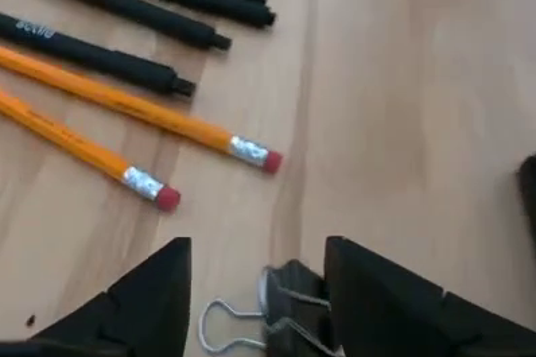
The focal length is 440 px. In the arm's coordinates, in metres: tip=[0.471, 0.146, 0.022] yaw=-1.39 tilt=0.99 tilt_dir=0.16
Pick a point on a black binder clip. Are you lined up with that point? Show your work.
Black binder clip: pixel (298, 345)
Where the gripper would land if lowered straight down: (246, 297)
Error right in the image ≈ 0.014 m
Error up in the image ≈ -0.015 m
Image right, in the arm's axes = (cos(yaw), sin(yaw)) = (cos(-1.39), sin(-1.39)) = (0.180, -0.984)
Image up, in the arm's axes = (-sin(yaw), cos(yaw)) = (0.984, 0.180)
Move = error right · image right + error up · image up = 0.014 · (0.180, -0.984) + (-0.015) · (0.984, 0.180) = (-0.012, -0.016) m
Goal = tip + move = (0.471, 0.146) + (-0.012, -0.016) = (0.459, 0.130) m
Distance to move = √((-0.012)² + (-0.016)²) = 0.02000 m
Lined up (within 0.02 m)? 0.02000 ≥ 0.02, so no
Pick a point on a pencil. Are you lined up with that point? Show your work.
Pencil: pixel (85, 150)
Where the gripper would land if lowered straight down: (246, 297)
Error right in the image ≈ -0.056 m
Error up in the image ≈ 0.050 m
Image right, in the arm's axes = (cos(yaw), sin(yaw)) = (cos(-1.39), sin(-1.39)) = (0.180, -0.984)
Image up, in the arm's axes = (-sin(yaw), cos(yaw)) = (0.984, 0.180)
Move = error right · image right + error up · image up = -0.056 · (0.180, -0.984) + 0.050 · (0.984, 0.180) = (0.039, 0.064) m
Goal = tip + move = (0.471, 0.146) + (0.039, 0.064) = (0.510, 0.210) m
Distance to move = √(0.039² + 0.064²) = 0.075 m
Lined up (within 0.02 m)? 0.075 ≥ 0.02, so no
